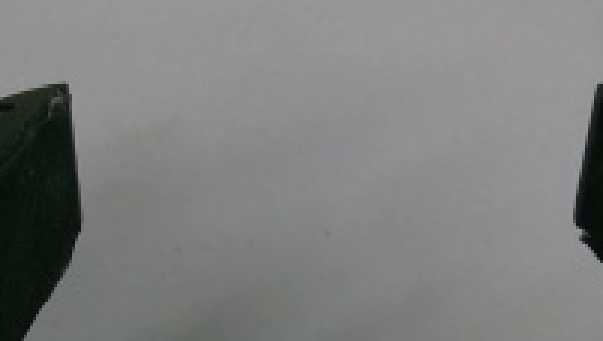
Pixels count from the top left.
> So how far away from us is the spot at pixel <131, 303> in this picture, in inches? Roughly is fine.
5
> How far does the camera sit from the spot at pixel <257, 309>, in inches? Roughly is fine.
5
> Determine whether the spot at pixel <348, 104> is positioned at a distance of less than 10 inches from the camera. Yes or no?
Yes
> What's the depth of the spot at pixel <489, 221> in this frame, in inches? Roughly is fine.
6
> Has the spot at pixel <315, 37> got more than 10 inches of space between it and the camera? Yes or no?
No
> Determine the distance from the spot at pixel <245, 185> to the spot at pixel <257, 309>. [inches] Roughly is fine.
1
